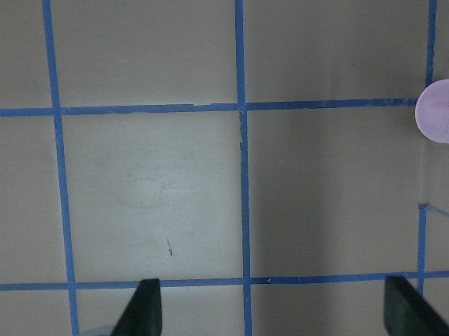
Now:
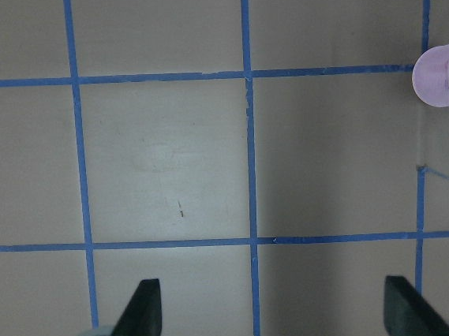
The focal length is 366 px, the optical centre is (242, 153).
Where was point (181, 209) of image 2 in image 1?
[169, 247]
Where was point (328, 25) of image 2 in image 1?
[328, 56]
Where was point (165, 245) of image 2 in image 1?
hidden
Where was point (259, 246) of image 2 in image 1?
[252, 286]
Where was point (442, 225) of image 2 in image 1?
[444, 265]
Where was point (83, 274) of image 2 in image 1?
[65, 314]
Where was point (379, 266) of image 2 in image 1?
[378, 307]
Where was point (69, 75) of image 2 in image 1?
[50, 105]
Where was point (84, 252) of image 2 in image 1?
[66, 291]
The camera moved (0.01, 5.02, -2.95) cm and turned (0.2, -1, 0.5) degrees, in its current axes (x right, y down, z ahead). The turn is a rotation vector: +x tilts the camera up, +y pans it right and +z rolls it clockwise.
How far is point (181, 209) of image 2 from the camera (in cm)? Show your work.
In image 1: (169, 247)
Lens distortion: small
With the camera's turn undone = (169, 247) rotated by (-0.2, 1, -0.5) degrees = (176, 249)
Disparity in y = 249 − 209 = 40 px
Pixels from centre = 249 − 153 = 96 px
Depth = (focal length × move down − pixels from centre × move ahead) / disparity = (366 × 5.02 − 96 × (-2.95)) / 40 = (1837.32 − (-283.2)) / 40 = 2120.52 / 40 = 53.0 cm
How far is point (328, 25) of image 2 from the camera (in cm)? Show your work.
In image 1: (328, 56)
Lens distortion: small
With the camera's turn undone = (328, 56) rotated by (-0.2, 1, -0.5) degrees = (334, 56)
Disparity in y = 56 − 25 = 31 px
Pixels from centre = 56 − 153 = -97 px
Depth = (focal length × move down − pixels from centre × move ahead) / disparity = (366 × 5.02 − (-97) × (-2.95)) / 31 = (1837.32 − 286.15) / 31 = 1551.17 / 31 = 50.0 cm
